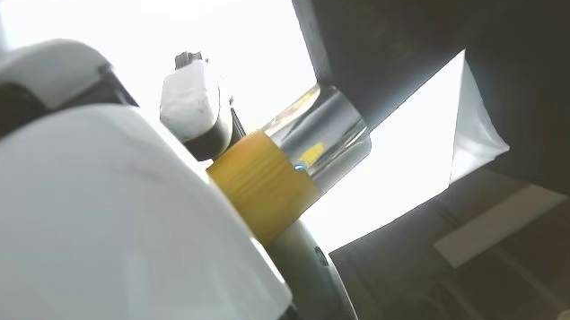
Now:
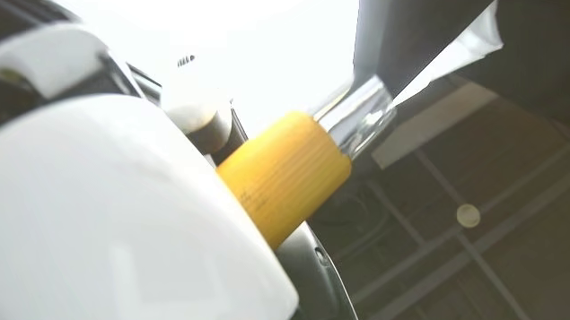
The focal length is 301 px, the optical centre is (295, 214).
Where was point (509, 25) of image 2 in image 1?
[510, 131]
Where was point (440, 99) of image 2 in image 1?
[513, 194]
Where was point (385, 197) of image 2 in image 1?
[465, 300]
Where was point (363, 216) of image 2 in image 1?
out of view
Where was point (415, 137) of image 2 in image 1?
[489, 235]
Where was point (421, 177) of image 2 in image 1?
[507, 278]
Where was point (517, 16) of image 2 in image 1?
[513, 124]
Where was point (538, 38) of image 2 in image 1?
[550, 137]
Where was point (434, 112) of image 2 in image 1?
[509, 208]
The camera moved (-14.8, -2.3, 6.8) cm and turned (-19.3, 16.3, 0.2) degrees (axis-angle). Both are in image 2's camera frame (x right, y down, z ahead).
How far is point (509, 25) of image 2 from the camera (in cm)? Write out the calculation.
Match in image 1: (510, 131)
Lens distortion: too large to triangulate
Depth by eye: about 59.2 cm
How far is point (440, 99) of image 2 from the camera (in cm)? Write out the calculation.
Match in image 1: (513, 194)
Lens distortion: too large to triangulate
Depth by eye: about 211.1 cm
